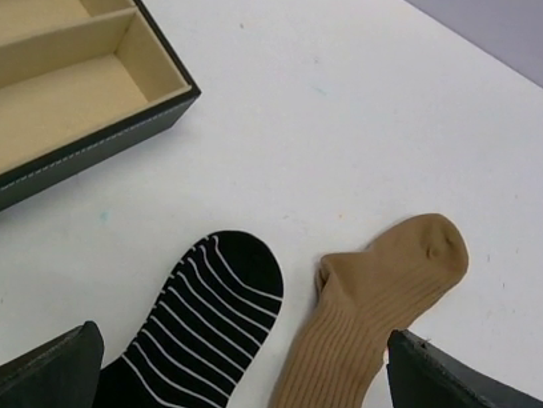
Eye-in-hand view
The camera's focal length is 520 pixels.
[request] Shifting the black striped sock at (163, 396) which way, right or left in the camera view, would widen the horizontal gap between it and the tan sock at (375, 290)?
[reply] left
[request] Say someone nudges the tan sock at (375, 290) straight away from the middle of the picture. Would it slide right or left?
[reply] right
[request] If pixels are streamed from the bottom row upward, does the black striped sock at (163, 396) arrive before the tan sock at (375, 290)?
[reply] yes
